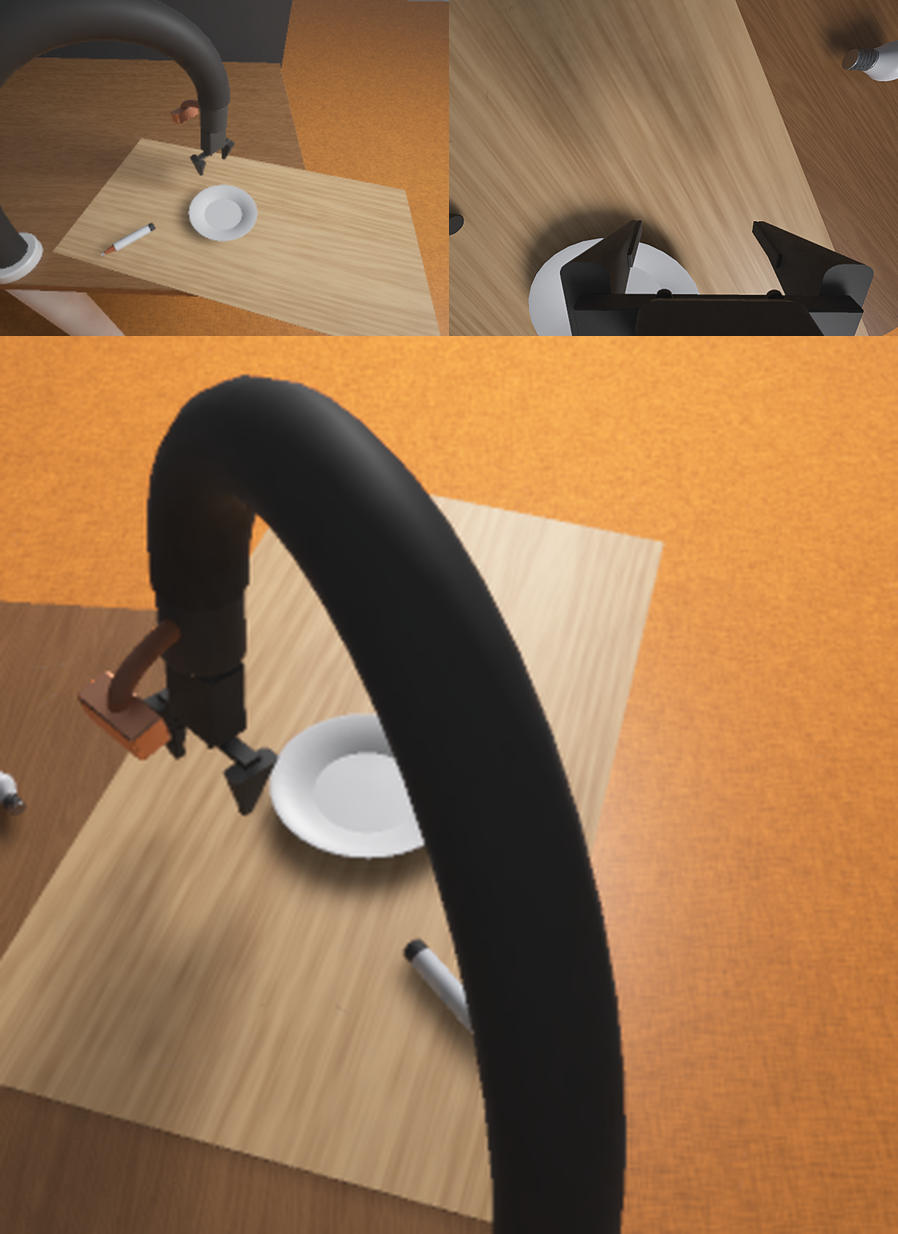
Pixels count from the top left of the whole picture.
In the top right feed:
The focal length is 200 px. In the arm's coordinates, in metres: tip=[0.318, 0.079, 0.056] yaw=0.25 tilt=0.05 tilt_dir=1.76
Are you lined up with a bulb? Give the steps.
Bulb: at (874, 61)
Where the gripper would land: (692, 201)
Gap right in the picture ≈ 0.105 m
Gap up in the picture ≈ 0.096 m
Picture right, in the arm's axes = (cos(yaw), sin(yaw)) = (cos(0.25), sin(0.25)) = (0.969, 0.247)
Picture up, in the arm's axes = (-sin(yaw), cos(yaw)) = (-0.247, 0.969)
Move = gap right · picture right + gap up · picture up = 0.105 · (0.969, 0.247) + 0.096 · (-0.247, 0.969) = (0.078, 0.119) m
Goal = tip + move = (0.318, 0.079) + (0.078, 0.119) = (0.396, 0.198) m
Length of the move = √(0.078² + 0.119²) = 0.142 m
Lined up (within 0.02 m)? 0.142 ≥ 0.02, so no
